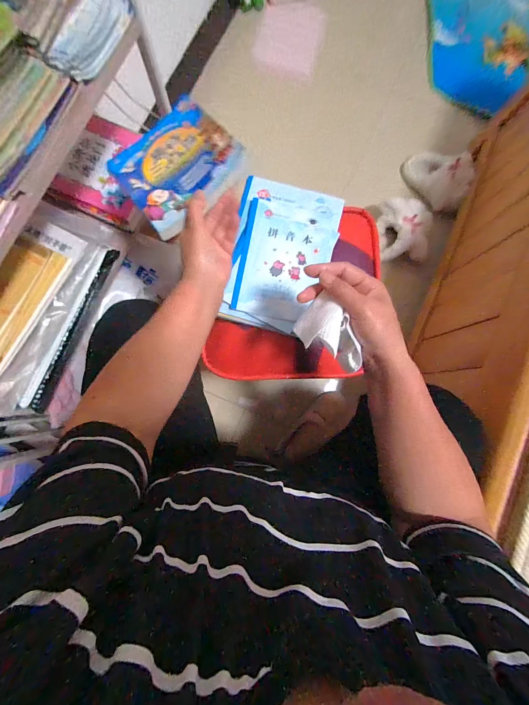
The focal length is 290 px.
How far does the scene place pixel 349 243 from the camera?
0.58m

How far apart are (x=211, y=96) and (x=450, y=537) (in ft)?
5.39

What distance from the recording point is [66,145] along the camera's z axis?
1.278 ft

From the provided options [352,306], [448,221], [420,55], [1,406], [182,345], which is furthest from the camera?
[420,55]

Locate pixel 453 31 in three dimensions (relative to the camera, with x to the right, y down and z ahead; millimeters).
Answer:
(757, -1288, 1151)

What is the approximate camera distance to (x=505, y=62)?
3.711 ft

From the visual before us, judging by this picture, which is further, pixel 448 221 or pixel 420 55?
pixel 420 55

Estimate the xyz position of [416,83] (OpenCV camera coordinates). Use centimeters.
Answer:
(64.2, -113.4, 121.2)

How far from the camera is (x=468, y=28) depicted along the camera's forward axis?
1.14 metres

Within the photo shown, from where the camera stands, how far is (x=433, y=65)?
118.2 centimetres

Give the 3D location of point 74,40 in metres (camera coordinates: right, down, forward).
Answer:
(-0.232, -0.380, 0.350)

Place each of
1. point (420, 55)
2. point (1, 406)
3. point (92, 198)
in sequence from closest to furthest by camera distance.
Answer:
point (1, 406) → point (92, 198) → point (420, 55)

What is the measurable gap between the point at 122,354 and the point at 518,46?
1.82 metres

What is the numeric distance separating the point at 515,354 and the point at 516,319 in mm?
87

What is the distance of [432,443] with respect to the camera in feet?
1.05

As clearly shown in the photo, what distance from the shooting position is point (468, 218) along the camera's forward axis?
0.84 metres

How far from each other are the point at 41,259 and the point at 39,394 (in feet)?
0.79

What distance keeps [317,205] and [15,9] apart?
42.0 centimetres

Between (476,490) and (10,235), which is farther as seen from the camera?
(10,235)

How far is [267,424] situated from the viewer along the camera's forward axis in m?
0.83

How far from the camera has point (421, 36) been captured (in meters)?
1.17

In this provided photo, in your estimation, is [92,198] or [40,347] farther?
[92,198]

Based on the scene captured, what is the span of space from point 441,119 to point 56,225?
1.45 meters
